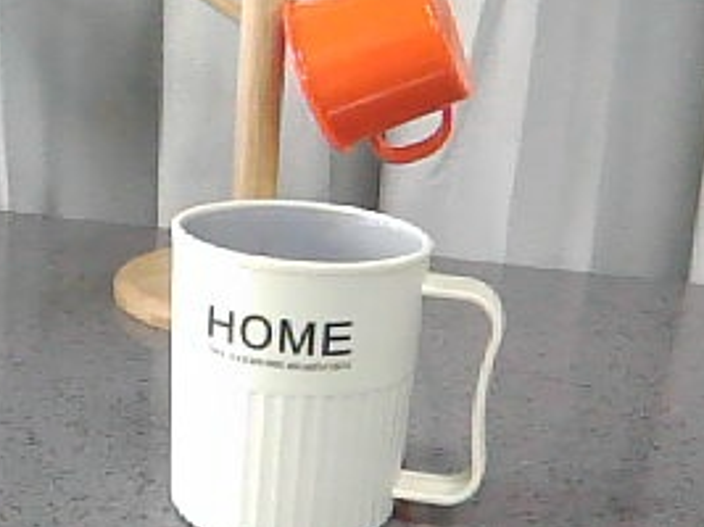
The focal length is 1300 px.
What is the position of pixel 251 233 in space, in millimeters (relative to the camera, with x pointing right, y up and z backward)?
(-34, 10, -445)

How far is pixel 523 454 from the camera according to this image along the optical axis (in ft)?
1.634

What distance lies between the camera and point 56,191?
80.2 centimetres

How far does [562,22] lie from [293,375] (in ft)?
1.314

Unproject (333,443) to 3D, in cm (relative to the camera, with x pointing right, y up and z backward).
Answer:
(-0.6, -5.5, -39.4)

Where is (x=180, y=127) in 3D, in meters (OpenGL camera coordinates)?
(-0.101, 0.080, -0.779)

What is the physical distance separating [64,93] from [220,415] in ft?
1.459

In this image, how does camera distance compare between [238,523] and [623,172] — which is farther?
[623,172]

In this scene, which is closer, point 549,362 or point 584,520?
point 584,520

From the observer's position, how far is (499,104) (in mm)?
739

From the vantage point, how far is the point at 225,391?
1.278 ft

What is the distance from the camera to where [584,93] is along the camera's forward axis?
0.738 metres

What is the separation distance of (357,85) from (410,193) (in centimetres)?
18.7

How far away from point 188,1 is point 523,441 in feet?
1.216

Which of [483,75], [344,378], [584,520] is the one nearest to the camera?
[344,378]

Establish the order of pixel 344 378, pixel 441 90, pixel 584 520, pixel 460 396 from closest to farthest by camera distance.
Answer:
pixel 344 378 < pixel 584 520 < pixel 460 396 < pixel 441 90

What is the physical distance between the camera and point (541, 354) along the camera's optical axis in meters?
0.612

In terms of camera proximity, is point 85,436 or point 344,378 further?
point 85,436

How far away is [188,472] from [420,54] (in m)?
0.250

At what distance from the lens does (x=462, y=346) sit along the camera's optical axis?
615mm

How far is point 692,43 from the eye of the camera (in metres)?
0.742

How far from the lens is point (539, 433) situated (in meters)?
0.520
